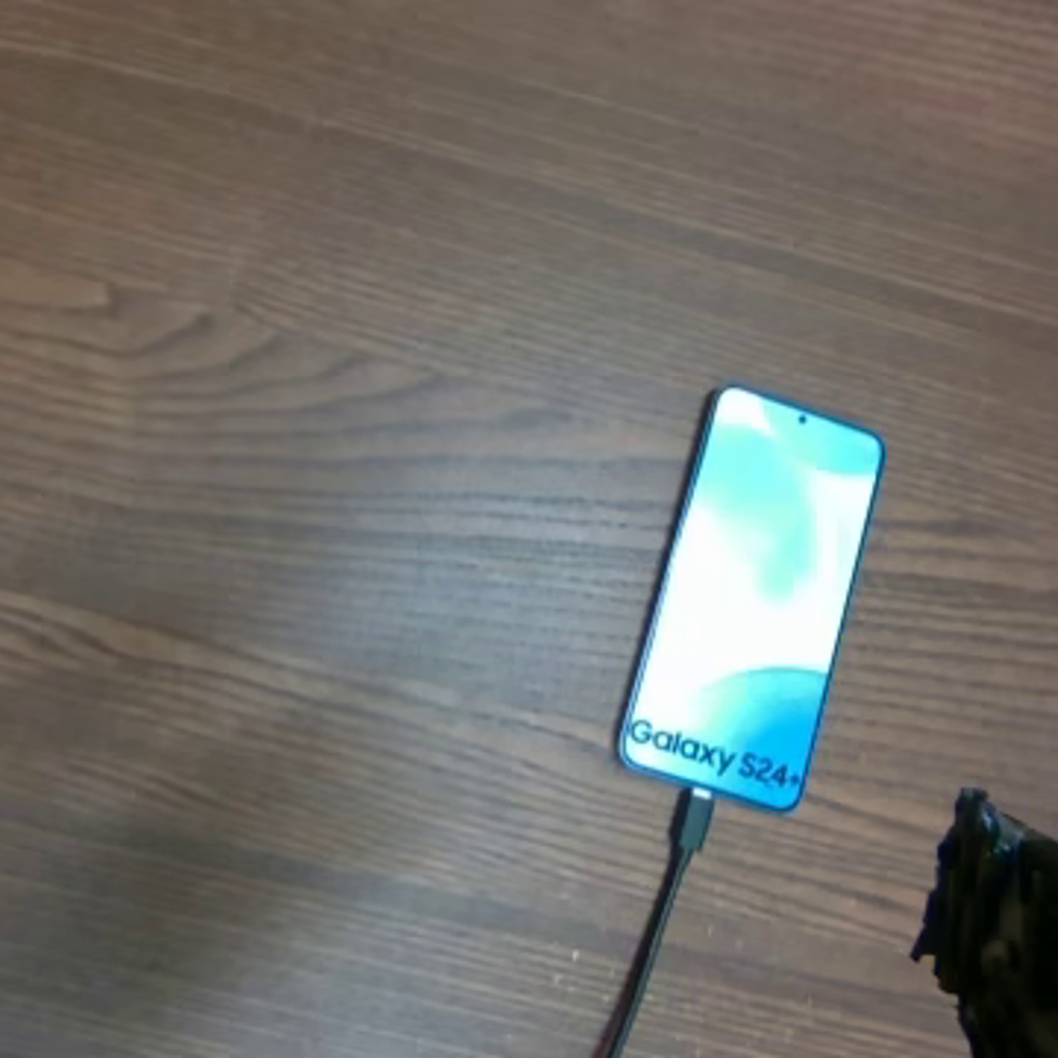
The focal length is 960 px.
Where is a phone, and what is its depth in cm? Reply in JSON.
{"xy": [721, 724], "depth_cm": 36.7}
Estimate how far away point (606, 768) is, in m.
0.368
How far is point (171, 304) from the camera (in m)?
0.371
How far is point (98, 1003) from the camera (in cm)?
33.8
